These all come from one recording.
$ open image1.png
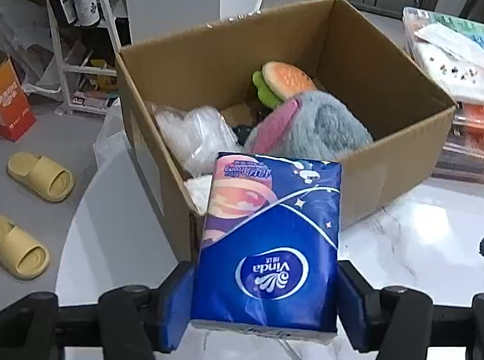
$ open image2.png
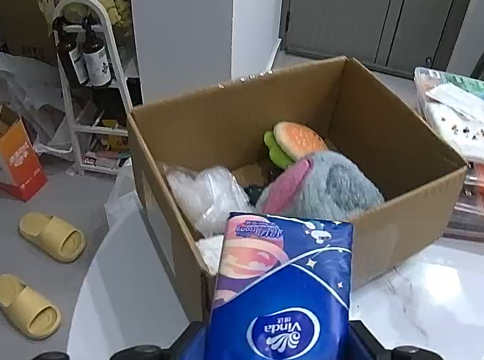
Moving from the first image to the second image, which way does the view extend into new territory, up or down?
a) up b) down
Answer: a
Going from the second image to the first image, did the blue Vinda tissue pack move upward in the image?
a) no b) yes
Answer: b
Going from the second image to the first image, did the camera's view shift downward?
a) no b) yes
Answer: b
